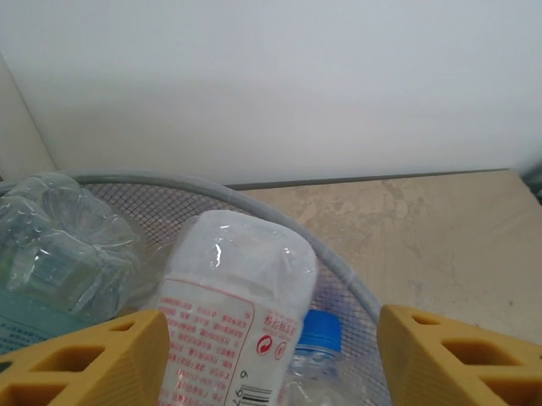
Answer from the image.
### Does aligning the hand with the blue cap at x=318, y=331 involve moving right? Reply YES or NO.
YES

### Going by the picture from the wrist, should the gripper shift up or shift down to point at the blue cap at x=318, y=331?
down

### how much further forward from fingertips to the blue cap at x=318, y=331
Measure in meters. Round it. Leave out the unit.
0.04

